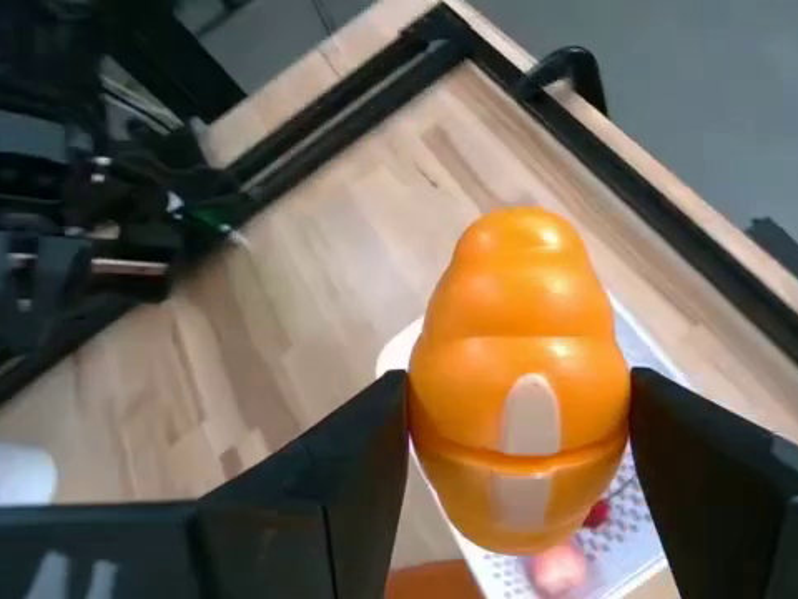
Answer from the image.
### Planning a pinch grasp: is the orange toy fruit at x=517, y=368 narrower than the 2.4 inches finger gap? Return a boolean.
True

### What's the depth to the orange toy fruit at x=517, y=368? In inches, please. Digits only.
4

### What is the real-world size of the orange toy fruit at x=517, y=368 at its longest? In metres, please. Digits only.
0.07

